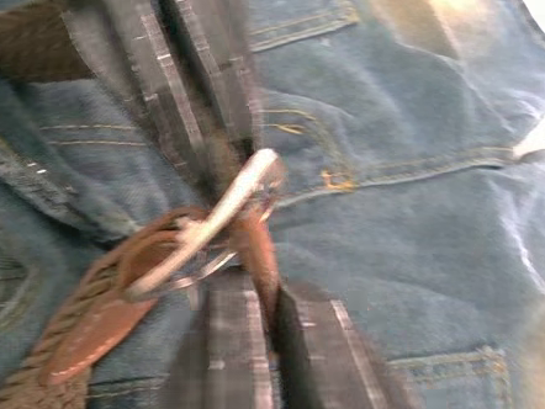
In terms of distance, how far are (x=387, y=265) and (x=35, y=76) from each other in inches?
6.39

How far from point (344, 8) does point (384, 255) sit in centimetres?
14.2

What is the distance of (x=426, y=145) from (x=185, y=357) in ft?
0.696

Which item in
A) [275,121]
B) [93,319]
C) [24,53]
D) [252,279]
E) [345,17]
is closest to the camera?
[252,279]

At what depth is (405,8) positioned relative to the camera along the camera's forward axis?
0.293m

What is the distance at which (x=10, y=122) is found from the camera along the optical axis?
14.9 centimetres

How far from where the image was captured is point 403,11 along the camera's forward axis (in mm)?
293

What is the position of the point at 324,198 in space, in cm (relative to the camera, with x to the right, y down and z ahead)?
(2.2, -0.2, 21.6)

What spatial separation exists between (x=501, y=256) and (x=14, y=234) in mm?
227

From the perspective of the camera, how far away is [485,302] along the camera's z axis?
245 mm

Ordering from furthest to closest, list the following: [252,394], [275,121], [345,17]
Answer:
[345,17] → [275,121] → [252,394]

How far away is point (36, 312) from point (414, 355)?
157mm

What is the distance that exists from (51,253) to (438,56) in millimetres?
240

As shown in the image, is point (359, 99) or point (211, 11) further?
point (359, 99)

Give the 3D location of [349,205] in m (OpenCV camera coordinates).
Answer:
(0.034, 0.001, 0.222)

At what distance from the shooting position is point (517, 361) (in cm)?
24.5

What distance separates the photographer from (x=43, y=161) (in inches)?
5.90

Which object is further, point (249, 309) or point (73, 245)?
point (73, 245)

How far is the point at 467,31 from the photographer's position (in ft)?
1.131

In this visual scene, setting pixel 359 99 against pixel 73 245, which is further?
pixel 359 99

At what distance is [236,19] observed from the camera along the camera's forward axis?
104 mm

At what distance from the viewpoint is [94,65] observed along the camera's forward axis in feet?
0.317

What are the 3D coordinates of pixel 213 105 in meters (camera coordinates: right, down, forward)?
(-0.012, -0.020, 0.100)
